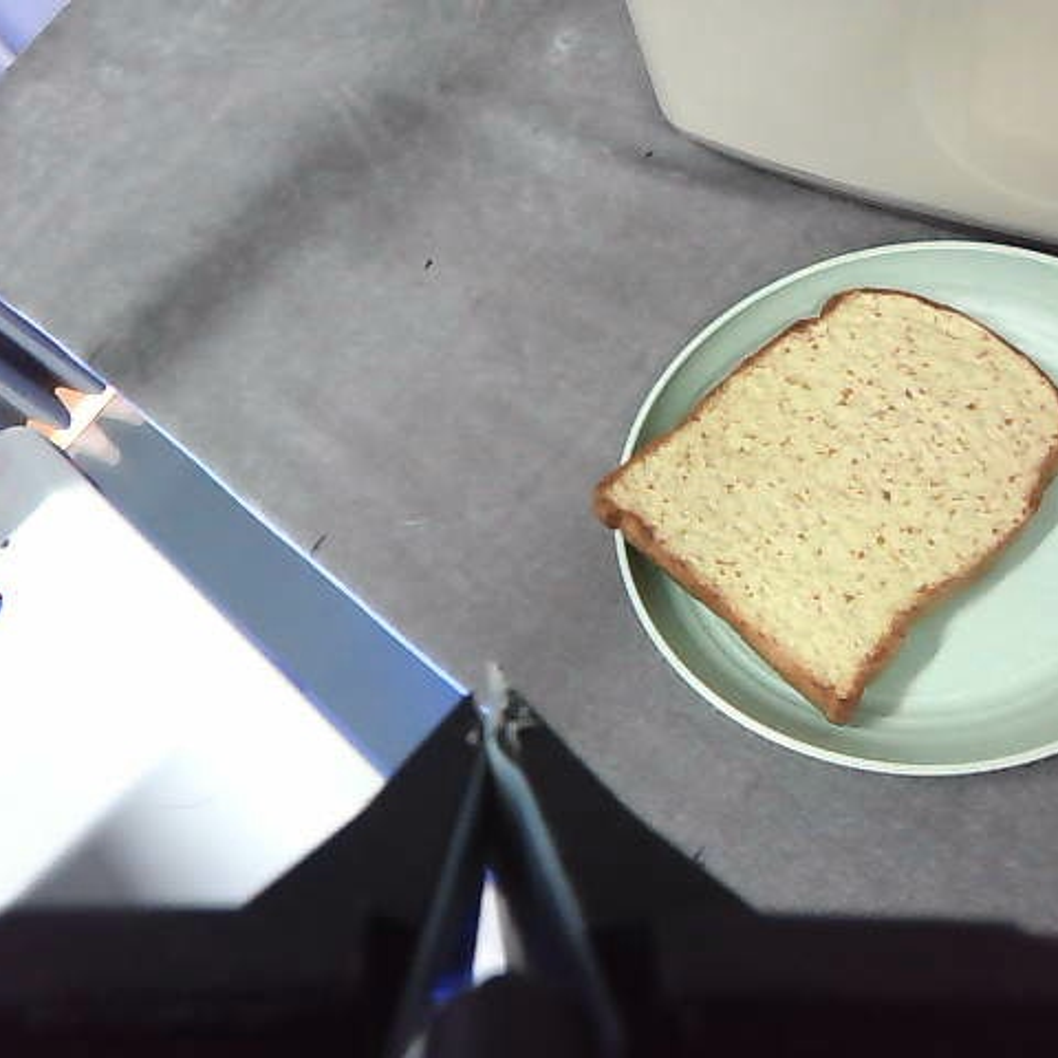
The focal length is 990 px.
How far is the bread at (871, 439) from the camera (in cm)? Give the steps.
Physical size ≈ 14.1 cm
Opposite edges: (714, 611), (977, 323)
Apparent size = √((977 - 714)² + (611 - 323)²) = 390 px
Depth = focal length × physical size / apparent size = 990 × 14.1 / 390 = 35.8 cm
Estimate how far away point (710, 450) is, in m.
0.359
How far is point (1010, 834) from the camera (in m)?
0.305
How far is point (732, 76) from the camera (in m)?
0.388
